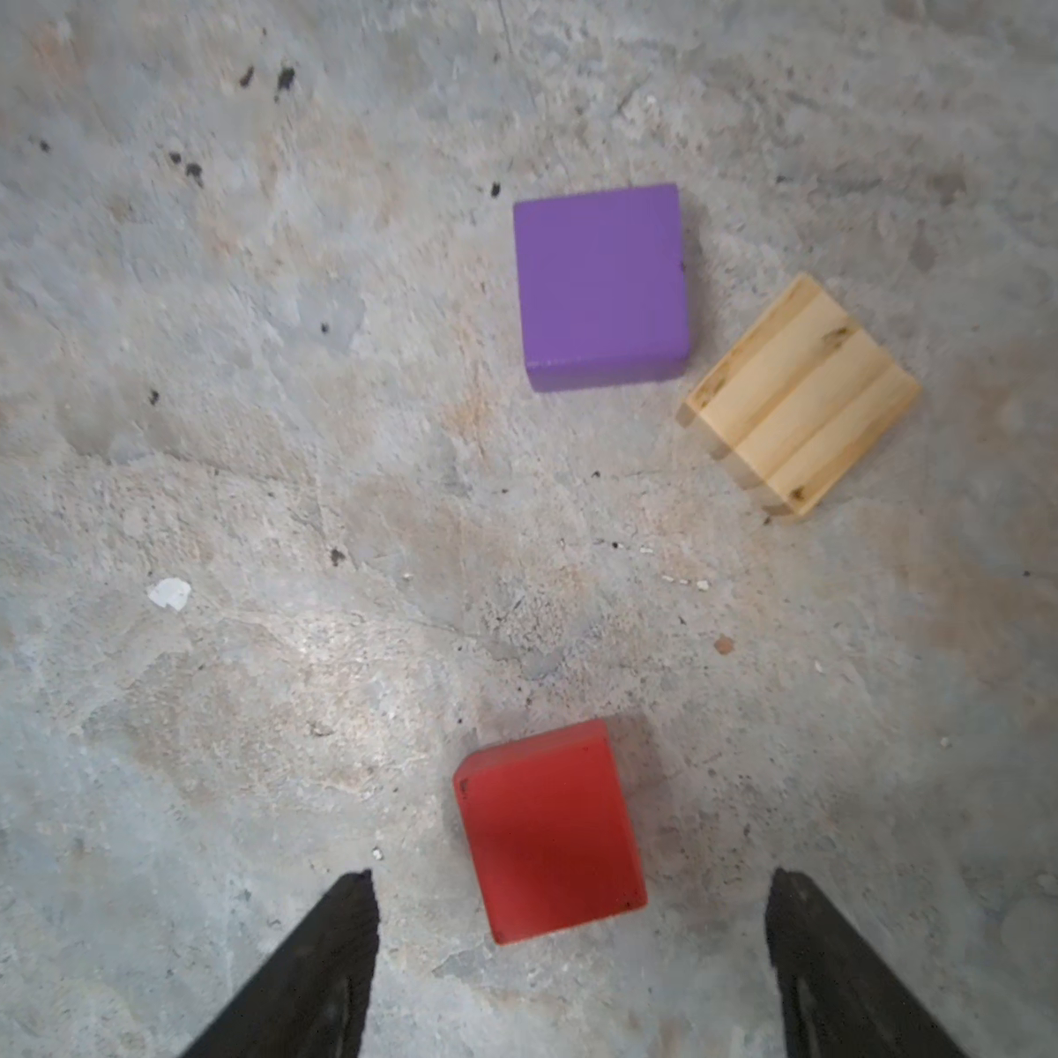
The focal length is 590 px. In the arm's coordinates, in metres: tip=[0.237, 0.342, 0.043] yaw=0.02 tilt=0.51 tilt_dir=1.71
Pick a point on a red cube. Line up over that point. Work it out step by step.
Red cube: pixel (548, 830)
Spot straight below the gripper: (564, 871)
Gap right in the image ≈ -0.003 m
Gap up in the image ≈ 0.006 m
Image right, in the arm's axes = (cos(yaw), sin(yaw)) = (cos(0.02), sin(0.02)) = (1.000, 0.020)
Image up, in the arm's axes = (-sin(yaw), cos(yaw)) = (-0.020, 1.000)
Move = gap right × image right + gap up × image up = -0.003 × (1.000, 0.020) + 0.006 × (-0.020, 1.000) = (-0.003, 0.006) m
Target = tip + move = (0.237, 0.342) + (-0.003, 0.006) = (0.234, 0.348) m
Length of the move = √((-0.003)² + 0.006²) = 0.007 m
Already lined up (within 0.02 m)? 0.007 < 0.02, so yes
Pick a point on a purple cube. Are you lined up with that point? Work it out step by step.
Purple cube: pixel (601, 285)
Spot straight below the gripper: (564, 871)
Gap right in the image ≈ 0.007 m
Gap up in the image ≈ 0.098 m
Image right, in the arm's axes = (cos(yaw), sin(yaw)) = (cos(0.02), sin(0.02)) = (1.000, 0.020)
Image up, in the arm's axes = (-sin(yaw), cos(yaw)) = (-0.020, 1.000)
Move = gap right × image right + gap up × image up = 0.007 × (1.000, 0.020) + 0.098 × (-0.020, 1.000) = (0.005, 0.098) m
Target = tip + move = (0.237, 0.342) + (0.005, 0.098) = (0.242, 0.440) m
Length of the move = √(0.005² + 0.098²) = 0.098 m
Lined up (within 0.02 m)? 0.098 ≥ 0.02, so no
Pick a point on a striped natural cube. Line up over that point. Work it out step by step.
Striped natural cube: pixel (802, 393)
Spot straight below the gripper: (564, 871)
Gap right in the image ≈ 0.043 m
Gap up in the image ≈ 0.079 m
Image right, in the arm's axes = (cos(yaw), sin(yaw)) = (cos(0.02), sin(0.02)) = (1.000, 0.020)
Image up, in the arm's axes = (-sin(yaw), cos(yaw)) = (-0.020, 1.000)
Move = gap right × image right + gap up × image up = 0.043 × (1.000, 0.020) + 0.079 × (-0.020, 1.000) = (0.041, 0.080) m
Target = tip + move = (0.237, 0.342) + (0.041, 0.080) = (0.278, 0.422) m
Length of the move = √(0.041² + 0.080²) = 0.090 m
Already lined up (within 0.02 m)? 0.090 ≥ 0.02, so no
